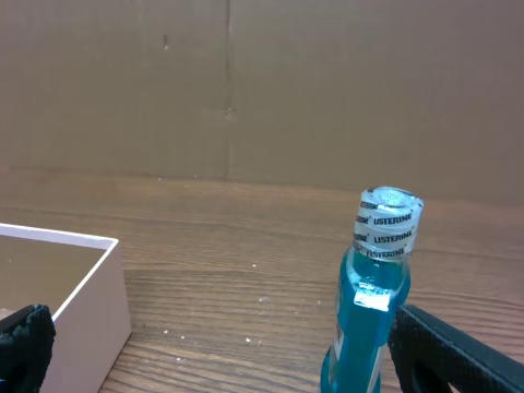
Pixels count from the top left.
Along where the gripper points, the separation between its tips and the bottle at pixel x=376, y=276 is 8.8cm.
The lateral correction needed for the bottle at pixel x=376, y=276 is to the right.
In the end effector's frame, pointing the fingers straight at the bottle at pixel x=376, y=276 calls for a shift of 8.8cm right and 5.1cm down.
